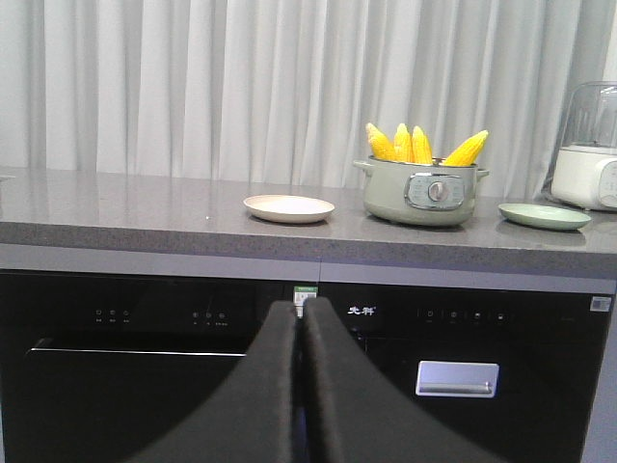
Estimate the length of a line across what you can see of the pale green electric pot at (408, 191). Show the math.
Real size ≈ 22.5 cm
Edge pixels: (364, 188), (475, 197)
Size in pixels = √((475 − 364)² + (197 − 188)²) = 111 px
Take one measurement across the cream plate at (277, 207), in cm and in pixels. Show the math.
Real size ≈ 18.4 cm
Edge pixels: (245, 205), (331, 212)
Size in pixels = √((331 − 245)² + (212 − 205)²) = 86 px
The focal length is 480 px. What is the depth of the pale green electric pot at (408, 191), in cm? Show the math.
Depth = focal length × real size ÷ size in pixels = 480 × 22.5 ÷ 111 = 97.3 cm
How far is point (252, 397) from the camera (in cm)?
7.6
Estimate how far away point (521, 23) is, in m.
1.405
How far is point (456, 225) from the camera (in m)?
1.033
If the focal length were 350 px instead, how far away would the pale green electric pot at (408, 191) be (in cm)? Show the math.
Depth = focal length × real size ÷ size in pixels = 350 × 22.5 ÷ 111 = 70.9 cm
